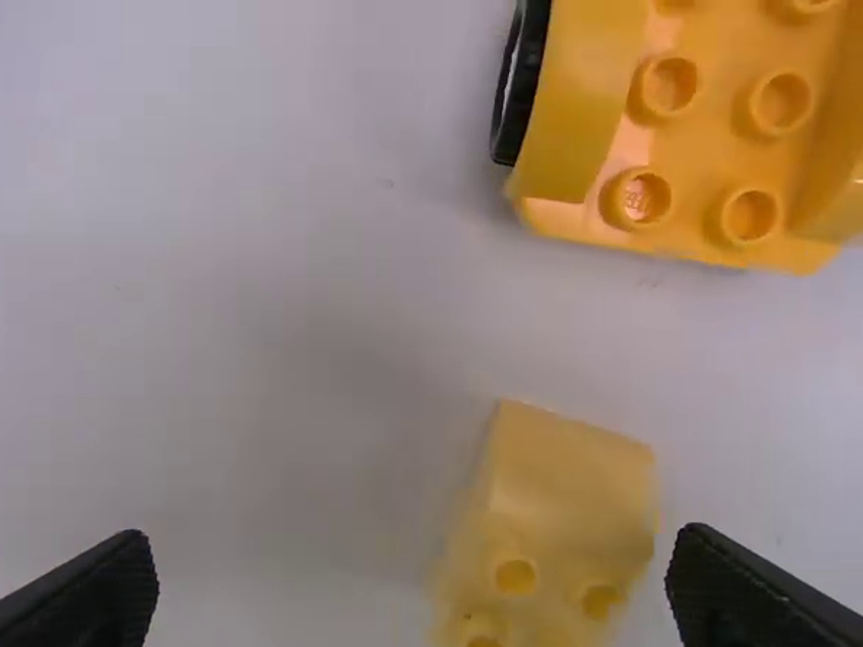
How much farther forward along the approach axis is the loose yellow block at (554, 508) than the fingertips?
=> The loose yellow block at (554, 508) is 0.005 m ahead.
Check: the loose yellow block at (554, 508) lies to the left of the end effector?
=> No
